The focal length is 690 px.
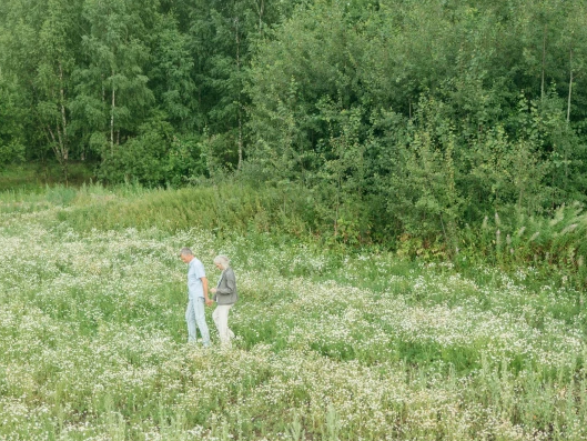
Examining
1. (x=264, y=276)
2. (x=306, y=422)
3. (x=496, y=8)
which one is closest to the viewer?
(x=306, y=422)

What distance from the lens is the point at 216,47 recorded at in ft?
142

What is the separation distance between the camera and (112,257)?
56.3ft

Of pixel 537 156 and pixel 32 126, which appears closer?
pixel 537 156

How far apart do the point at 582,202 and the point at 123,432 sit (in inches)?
529

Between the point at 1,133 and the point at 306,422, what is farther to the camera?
the point at 1,133

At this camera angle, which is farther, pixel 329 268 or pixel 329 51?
pixel 329 51

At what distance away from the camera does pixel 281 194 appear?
63.9ft

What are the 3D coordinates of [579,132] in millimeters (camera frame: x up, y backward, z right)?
(2204, -17635, 7165)

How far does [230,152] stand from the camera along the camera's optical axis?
134ft

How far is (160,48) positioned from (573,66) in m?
30.5

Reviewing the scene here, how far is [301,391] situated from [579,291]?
6.77 metres

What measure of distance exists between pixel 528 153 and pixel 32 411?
41.4ft

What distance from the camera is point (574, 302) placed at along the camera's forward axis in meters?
12.4

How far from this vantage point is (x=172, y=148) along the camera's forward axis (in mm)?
41174

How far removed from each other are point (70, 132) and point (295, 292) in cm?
3008

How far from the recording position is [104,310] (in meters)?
12.8

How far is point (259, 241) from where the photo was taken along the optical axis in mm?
18363

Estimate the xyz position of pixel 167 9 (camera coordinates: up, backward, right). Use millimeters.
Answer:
(14701, -47409, -8821)

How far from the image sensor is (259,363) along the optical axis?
31.2ft

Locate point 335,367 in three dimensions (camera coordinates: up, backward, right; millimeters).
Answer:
(-1951, -9323, 557)

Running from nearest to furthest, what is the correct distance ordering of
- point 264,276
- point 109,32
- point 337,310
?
1. point 337,310
2. point 264,276
3. point 109,32

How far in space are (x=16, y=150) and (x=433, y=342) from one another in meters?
35.3
